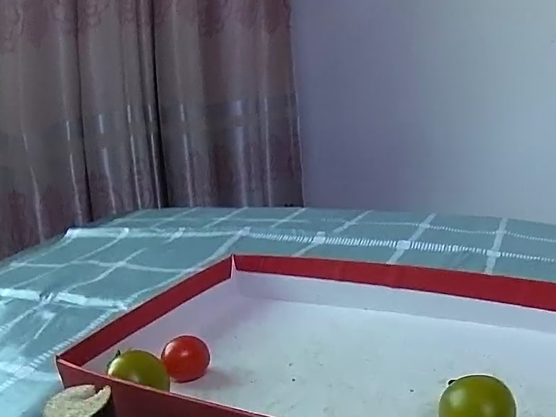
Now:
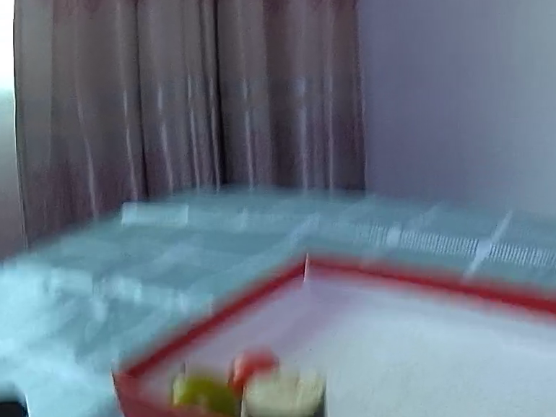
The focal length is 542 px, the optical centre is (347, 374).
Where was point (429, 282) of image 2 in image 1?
[345, 271]
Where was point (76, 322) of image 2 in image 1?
[26, 331]
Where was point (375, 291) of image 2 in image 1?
[296, 283]
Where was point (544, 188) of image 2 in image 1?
[476, 194]
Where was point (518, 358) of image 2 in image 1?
[428, 332]
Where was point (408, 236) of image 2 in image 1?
[332, 240]
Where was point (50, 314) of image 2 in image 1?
[2, 326]
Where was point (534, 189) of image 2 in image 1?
[466, 196]
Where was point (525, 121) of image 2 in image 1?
[454, 130]
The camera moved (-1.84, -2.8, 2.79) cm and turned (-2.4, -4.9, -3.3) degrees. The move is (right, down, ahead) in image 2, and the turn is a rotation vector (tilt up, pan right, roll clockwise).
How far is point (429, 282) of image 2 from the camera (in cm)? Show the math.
Same point in image 1: (345, 271)
Lens distortion: small
Without the rotation = (345, 271) rotated by (2.4, 4.9, 3.3) degrees = (398, 248)
Shift in y = 248 − 282 = -34 px
Pixels from centre = 248 − 374 = -126 px
Depth = (focal length × move down − pixels from centre × move ahead) / shift = (542 × (-2.8) − (-126) × 2.79) / (-34) = (-1517.6 − (-351.54)) / (-34) = -1166.06 / (-34) = 34.3 cm
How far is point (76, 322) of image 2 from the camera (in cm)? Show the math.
Same point in image 1: (26, 331)
Lens distortion: too large to triangulate
Depth ≈ 37.5 cm
